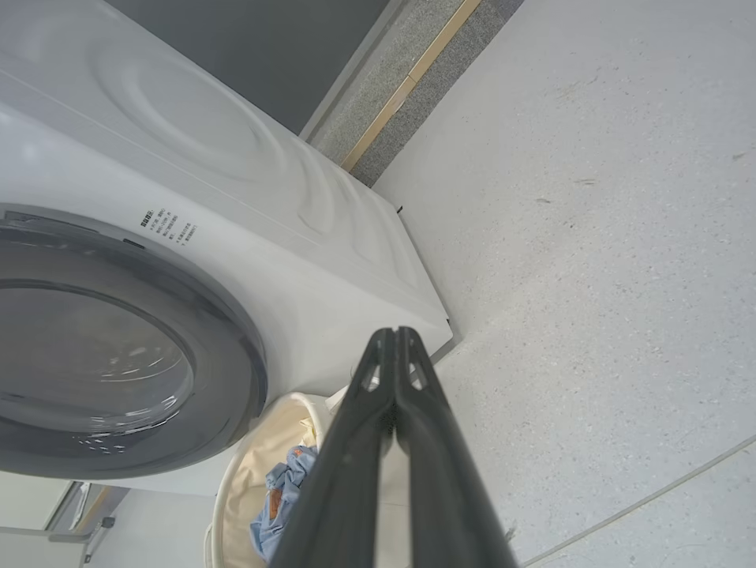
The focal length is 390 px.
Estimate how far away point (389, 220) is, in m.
0.81
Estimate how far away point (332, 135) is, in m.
1.18
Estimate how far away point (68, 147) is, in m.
0.34
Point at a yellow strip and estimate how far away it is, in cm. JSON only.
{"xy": [382, 118], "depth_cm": 102.1}
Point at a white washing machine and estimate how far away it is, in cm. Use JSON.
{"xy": [154, 270], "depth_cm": 39.3}
